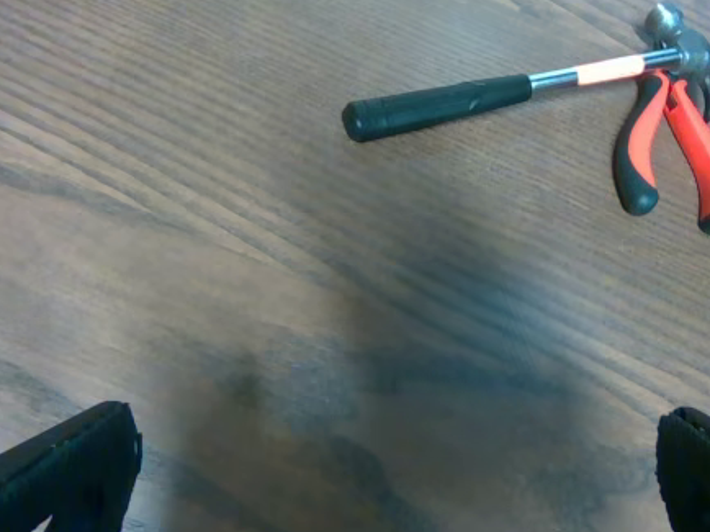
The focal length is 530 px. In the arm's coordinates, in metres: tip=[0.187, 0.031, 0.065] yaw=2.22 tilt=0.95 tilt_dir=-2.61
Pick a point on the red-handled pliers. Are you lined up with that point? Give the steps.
Red-handled pliers: pixel (663, 90)
Going straight down, the gripper lands at: (352, 471)
Gap right in the picture ≈ 0.134 m
Gap up in the picture ≈ 0.165 m
Picture right, in the arm's axes = (cos(yaw), sin(yaw)) = (cos(2.22), sin(2.22)) = (-0.605, 0.797)
Picture up, in the arm's axes = (-sin(yaw), cos(yaw)) = (-0.797, -0.605)
Move = gap right × picture right + gap up × picture up = 0.134 × (-0.605, 0.797) + 0.165 × (-0.797, -0.605) = (-0.213, 0.007) m
Target = tip + move = (0.187, 0.031) + (-0.213, 0.007) = (-0.026, 0.038) m
Length of the move = √((-0.213)² + 0.007²) = 0.213 m
Lined up (within 0.02 m)? 0.213 ≥ 0.02, so no
